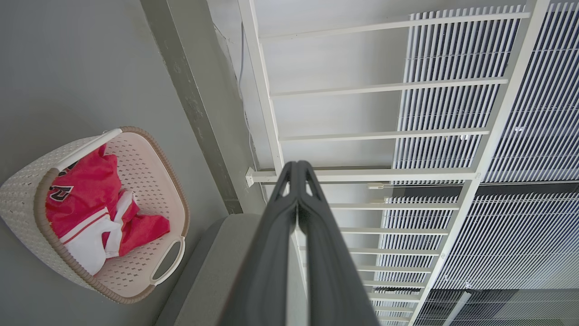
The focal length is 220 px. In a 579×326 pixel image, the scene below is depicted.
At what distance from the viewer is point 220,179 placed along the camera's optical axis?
2.876 feet

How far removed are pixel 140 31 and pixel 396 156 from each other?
3.193 feet

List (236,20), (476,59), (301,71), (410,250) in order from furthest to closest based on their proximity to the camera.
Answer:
(410,250) → (301,71) → (236,20) → (476,59)

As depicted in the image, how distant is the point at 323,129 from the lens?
1109 mm

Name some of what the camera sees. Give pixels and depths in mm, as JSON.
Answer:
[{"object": "basket", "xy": [149, 163], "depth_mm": 444}]

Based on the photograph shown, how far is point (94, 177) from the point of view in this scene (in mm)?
339

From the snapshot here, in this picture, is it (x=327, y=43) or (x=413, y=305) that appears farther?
(x=413, y=305)

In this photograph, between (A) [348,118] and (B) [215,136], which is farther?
(A) [348,118]

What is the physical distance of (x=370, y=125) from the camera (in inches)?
41.62

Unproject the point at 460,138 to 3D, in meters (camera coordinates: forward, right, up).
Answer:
(0.825, 0.664, 0.062)

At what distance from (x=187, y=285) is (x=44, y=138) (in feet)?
1.500

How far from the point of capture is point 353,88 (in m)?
0.740

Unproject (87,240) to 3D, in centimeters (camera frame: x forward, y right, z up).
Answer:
(35.6, -34.1, -14.6)

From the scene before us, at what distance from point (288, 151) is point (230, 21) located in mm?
652

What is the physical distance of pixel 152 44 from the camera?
592mm

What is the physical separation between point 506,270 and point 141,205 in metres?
1.888

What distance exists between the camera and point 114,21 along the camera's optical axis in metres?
0.483

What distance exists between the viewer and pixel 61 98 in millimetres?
379
